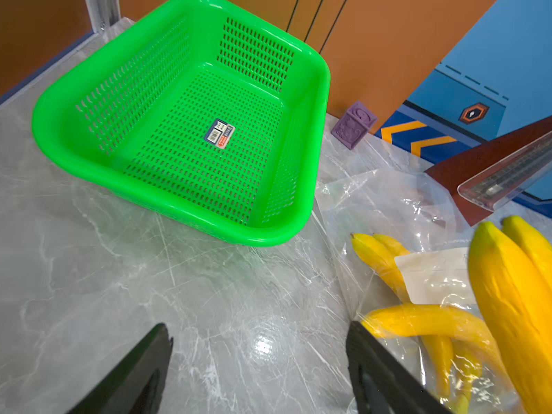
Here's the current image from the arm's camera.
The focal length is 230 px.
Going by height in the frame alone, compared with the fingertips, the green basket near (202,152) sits higher.
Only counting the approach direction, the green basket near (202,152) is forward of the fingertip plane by 28 centimetres.
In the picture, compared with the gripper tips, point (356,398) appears lower.
